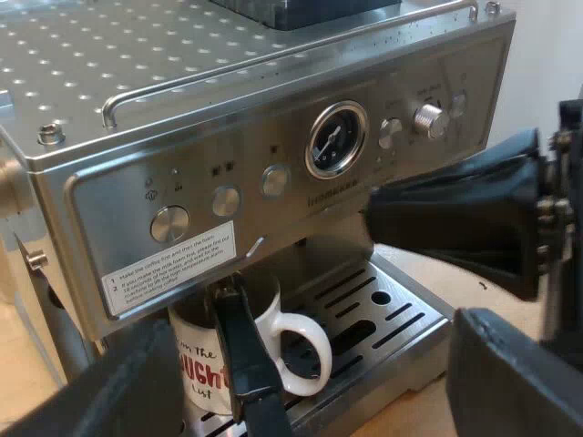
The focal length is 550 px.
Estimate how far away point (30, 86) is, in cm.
25.5
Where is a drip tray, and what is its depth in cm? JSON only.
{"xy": [387, 336], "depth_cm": 48.8}
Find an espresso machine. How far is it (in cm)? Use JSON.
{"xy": [191, 143], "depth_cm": 24.0}
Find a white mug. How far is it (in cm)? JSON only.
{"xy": [205, 381], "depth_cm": 40.2}
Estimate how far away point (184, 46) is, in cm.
29.6
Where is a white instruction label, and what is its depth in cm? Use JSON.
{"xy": [148, 278], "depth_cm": 26.3}
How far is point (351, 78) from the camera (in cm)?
28.6
